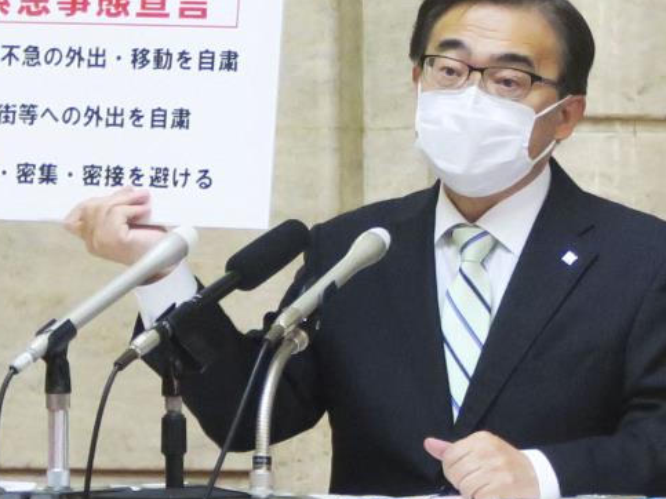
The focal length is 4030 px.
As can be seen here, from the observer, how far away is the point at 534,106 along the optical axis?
8086 millimetres

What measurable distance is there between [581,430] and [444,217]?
2.16 ft

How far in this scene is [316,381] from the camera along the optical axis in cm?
824

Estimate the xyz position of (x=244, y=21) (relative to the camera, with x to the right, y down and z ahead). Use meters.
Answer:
(-0.16, -0.41, 7.27)

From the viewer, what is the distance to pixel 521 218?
8.17 metres

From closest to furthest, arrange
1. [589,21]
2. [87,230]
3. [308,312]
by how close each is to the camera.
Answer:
[308,312] → [87,230] → [589,21]

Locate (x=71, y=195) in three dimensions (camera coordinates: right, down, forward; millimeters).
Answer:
(-475, -99, 7311)

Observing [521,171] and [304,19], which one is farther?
[304,19]

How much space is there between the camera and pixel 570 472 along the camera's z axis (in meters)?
7.13

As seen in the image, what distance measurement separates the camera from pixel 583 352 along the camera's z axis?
25.6 feet

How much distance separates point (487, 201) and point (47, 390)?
7.36ft

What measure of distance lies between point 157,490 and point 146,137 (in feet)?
4.29

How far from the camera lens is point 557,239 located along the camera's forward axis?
805 centimetres

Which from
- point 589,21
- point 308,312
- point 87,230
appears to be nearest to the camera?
point 308,312

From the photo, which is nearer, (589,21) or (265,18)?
(265,18)

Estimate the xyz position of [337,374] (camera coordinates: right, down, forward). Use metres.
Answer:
(0.01, 0.25, 8.13)

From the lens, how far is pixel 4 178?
24.1 feet

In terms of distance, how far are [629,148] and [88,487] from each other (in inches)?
228

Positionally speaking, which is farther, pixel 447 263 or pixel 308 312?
pixel 447 263

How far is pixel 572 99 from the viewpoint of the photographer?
8250 millimetres

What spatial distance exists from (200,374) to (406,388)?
46 centimetres

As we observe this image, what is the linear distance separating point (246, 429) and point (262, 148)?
967 millimetres

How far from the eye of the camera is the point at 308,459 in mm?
11824
